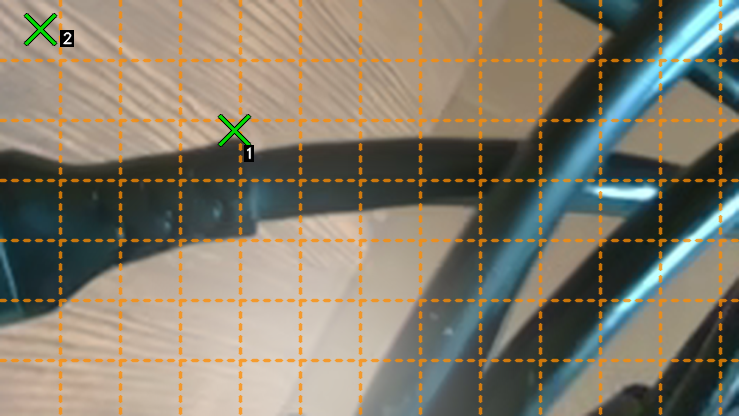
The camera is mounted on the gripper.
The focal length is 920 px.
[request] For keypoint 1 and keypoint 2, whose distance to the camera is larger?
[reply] Keypoint 1, by depth.
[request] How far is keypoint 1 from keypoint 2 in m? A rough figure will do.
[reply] Straight line: 0.21 meters.
